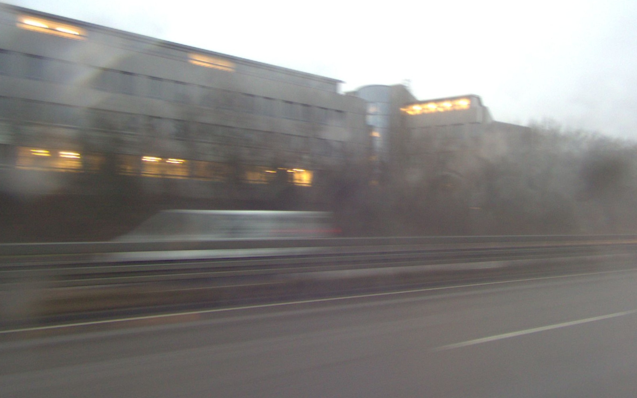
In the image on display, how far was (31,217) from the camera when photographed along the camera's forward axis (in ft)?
77.2

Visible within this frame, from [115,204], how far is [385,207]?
66.2 ft

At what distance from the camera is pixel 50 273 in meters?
6.95

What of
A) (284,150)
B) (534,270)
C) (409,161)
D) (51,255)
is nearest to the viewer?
(51,255)

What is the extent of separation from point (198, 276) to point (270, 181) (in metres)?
23.1

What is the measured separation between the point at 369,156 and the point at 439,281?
2606 cm

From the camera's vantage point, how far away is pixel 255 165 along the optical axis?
1204 inches

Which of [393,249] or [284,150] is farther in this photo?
[284,150]

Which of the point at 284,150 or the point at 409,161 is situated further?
the point at 409,161

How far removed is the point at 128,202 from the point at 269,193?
9.35m

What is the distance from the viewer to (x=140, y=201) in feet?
81.7

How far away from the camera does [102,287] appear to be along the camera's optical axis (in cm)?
803

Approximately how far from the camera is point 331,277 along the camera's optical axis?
32.1ft

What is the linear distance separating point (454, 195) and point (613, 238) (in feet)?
73.1

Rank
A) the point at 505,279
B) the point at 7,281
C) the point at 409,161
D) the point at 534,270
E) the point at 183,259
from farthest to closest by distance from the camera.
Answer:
the point at 409,161, the point at 534,270, the point at 505,279, the point at 183,259, the point at 7,281

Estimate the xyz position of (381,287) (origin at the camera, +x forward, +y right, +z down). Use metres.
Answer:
(9.16, 1.50, 2.00)

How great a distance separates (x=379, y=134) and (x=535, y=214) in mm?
18288

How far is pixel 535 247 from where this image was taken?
12.2 m

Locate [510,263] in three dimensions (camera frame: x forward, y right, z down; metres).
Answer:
(13.07, 6.61, 2.14)

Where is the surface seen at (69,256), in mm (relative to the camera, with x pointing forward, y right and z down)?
(7229, -4367, 978)

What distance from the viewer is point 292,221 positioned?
12.0 metres

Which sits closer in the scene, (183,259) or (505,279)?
(183,259)

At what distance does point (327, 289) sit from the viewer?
29.3 ft
